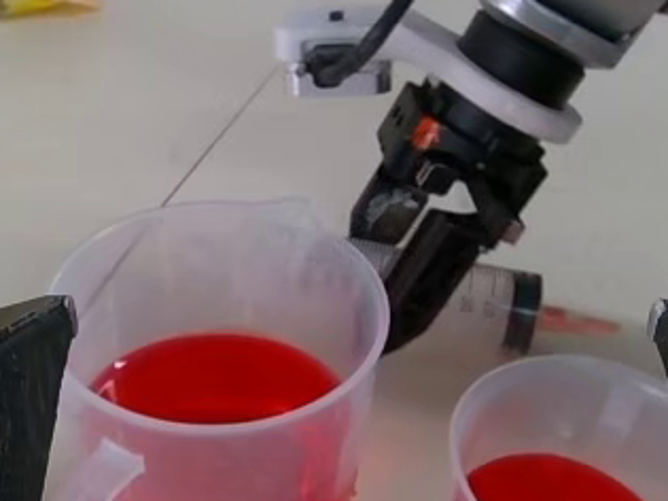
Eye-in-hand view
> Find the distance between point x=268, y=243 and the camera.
Approx. 25.8 centimetres
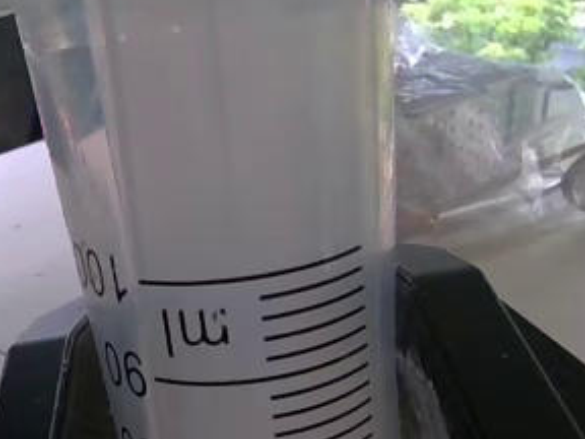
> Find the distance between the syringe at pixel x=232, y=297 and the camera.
Approx. 7.6 centimetres
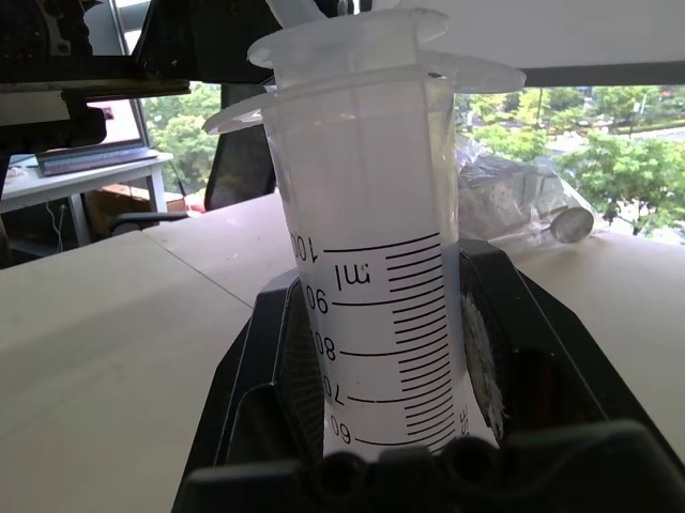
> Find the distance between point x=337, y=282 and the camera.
Approx. 8.0 centimetres
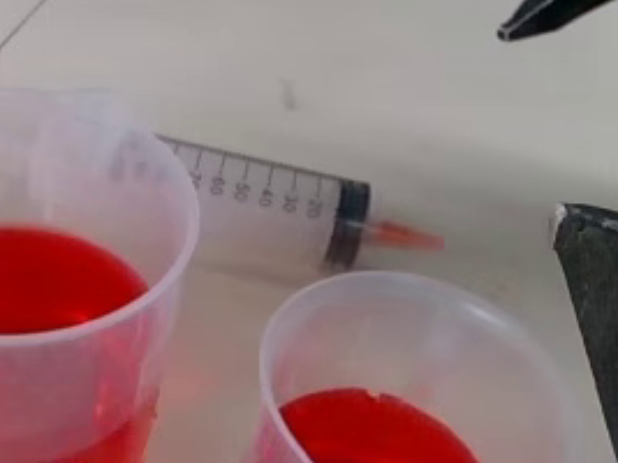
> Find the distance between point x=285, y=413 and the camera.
Approx. 25.8 centimetres
